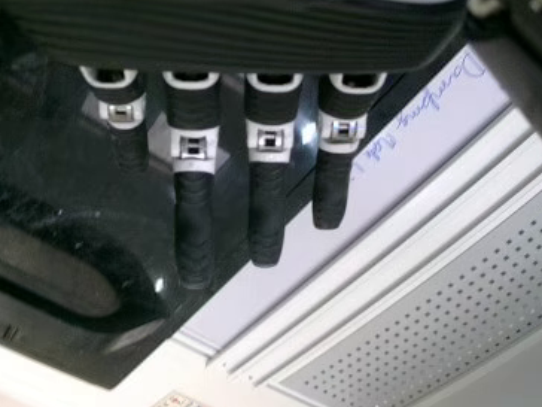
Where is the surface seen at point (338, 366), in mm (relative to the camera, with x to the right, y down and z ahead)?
(124, 297, 1028)

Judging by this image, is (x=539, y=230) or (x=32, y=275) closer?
(x=32, y=275)

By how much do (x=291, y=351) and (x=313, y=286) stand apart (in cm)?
14.1

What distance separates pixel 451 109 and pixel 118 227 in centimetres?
67.0

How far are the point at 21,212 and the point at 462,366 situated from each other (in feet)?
3.083

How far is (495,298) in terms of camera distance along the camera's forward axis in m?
0.953

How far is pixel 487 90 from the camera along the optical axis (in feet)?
2.710

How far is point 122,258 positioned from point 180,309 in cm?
5.2

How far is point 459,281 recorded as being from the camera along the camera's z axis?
93.5 cm

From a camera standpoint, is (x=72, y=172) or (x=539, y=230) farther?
(x=539, y=230)

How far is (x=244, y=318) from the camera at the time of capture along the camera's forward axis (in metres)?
1.010

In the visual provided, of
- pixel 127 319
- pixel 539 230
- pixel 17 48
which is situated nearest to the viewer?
pixel 17 48

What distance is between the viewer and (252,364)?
3.363 feet

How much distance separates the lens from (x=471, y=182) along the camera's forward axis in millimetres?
866

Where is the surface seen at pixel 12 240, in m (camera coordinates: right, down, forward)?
(-0.142, 0.021, 0.298)

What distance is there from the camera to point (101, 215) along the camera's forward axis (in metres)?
0.290

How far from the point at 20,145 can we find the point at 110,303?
11.4 cm

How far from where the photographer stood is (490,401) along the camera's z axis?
36.85 inches

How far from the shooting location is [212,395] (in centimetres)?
114.2

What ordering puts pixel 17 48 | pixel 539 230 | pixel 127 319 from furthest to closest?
pixel 539 230 > pixel 127 319 > pixel 17 48

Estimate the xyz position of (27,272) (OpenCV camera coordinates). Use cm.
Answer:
(-13.9, 4.0, 31.2)

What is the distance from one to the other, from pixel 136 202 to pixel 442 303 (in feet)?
2.561

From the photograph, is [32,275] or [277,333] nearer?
[32,275]
